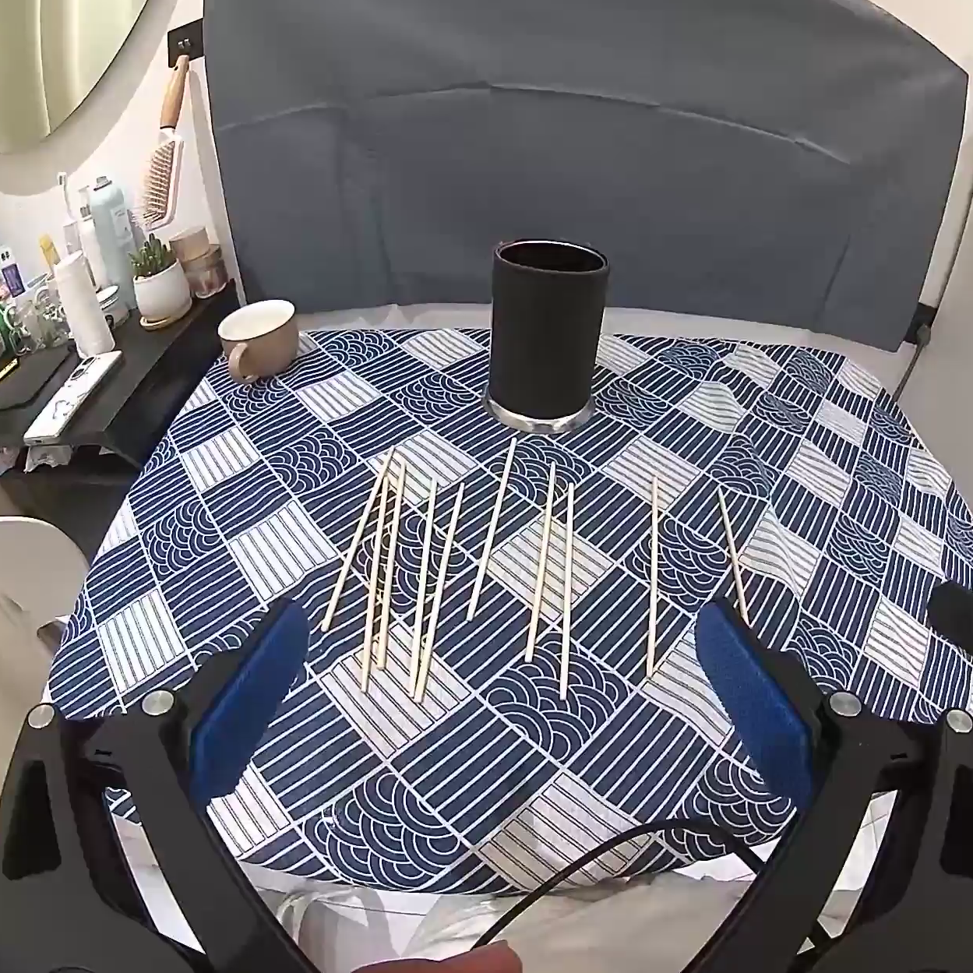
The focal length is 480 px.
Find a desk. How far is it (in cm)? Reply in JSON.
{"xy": [851, 427], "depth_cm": 50.8}
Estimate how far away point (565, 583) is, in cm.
34.4
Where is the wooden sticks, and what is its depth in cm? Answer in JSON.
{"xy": [536, 602], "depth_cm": 33.1}
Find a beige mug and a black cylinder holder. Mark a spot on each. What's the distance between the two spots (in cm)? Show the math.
Beige mug: at (260, 339), depth: about 48.2 cm
Black cylinder holder: at (547, 339), depth: about 41.0 cm
Offset across the image: about 31.4 cm
Depth offset = 48.2 - 41.0 = 7.2 cm
Straight-line distance = sqrt(offset across the image^2 + depth offset^2) = sqrt(31.4^2 + 7.2^2) = 32.2 cm
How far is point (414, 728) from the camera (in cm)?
26.6
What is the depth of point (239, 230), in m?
0.556
